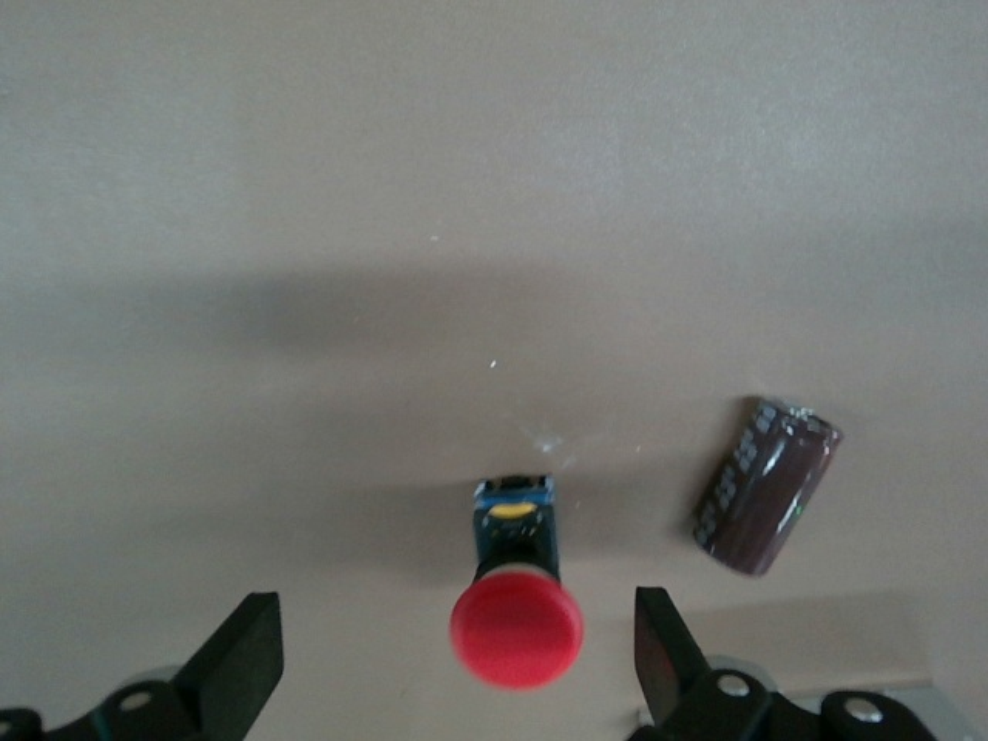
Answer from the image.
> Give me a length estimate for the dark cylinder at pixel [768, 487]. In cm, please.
I'd put the dark cylinder at pixel [768, 487] at 6.3 centimeters.
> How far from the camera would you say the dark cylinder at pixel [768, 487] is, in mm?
Maybe 210 millimeters.
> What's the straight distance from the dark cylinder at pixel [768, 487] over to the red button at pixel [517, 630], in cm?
Around 10.4 centimeters.
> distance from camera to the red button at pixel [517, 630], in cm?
Close to 17.0 centimeters.
